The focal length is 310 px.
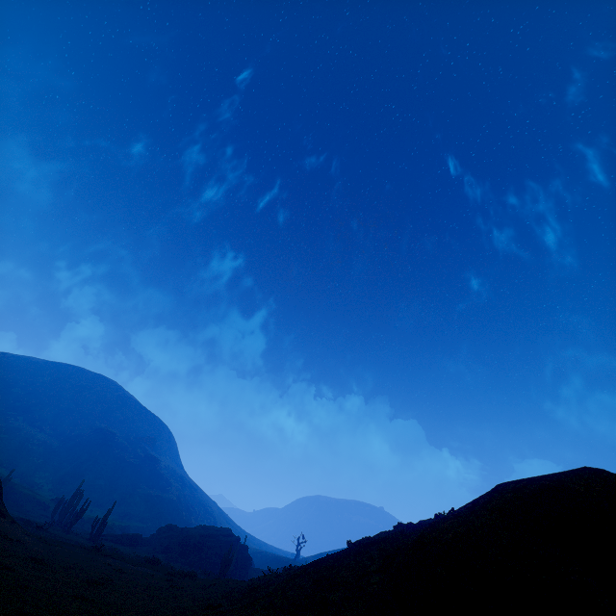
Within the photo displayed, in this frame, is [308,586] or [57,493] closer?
[308,586]

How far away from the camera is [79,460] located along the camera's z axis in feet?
246

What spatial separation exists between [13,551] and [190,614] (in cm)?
933

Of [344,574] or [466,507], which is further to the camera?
[344,574]

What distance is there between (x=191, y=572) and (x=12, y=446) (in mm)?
76510

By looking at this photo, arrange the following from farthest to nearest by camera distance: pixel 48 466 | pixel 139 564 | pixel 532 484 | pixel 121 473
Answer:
pixel 121 473
pixel 48 466
pixel 139 564
pixel 532 484

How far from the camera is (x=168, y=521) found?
70.8 m

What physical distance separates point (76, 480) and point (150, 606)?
8079 cm

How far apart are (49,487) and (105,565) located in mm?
67971

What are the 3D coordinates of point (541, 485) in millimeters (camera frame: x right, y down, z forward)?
(2685, 2043, 3543)

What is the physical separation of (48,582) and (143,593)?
4045 mm

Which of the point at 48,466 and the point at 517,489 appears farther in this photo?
the point at 48,466

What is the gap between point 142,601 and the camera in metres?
10.4

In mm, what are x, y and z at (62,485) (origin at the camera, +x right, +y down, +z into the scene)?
(-52597, 37981, 65875)

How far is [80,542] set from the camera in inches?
1072

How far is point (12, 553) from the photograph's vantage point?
39.5ft

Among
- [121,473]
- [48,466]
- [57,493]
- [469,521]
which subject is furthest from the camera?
[121,473]

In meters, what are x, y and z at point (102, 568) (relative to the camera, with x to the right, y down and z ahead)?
(-10.03, 12.71, 15.04)

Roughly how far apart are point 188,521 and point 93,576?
3055 inches

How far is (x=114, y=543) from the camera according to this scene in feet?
128

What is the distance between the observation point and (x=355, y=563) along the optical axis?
27.2 ft

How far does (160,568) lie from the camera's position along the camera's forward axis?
934 inches

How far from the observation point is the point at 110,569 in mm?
15438
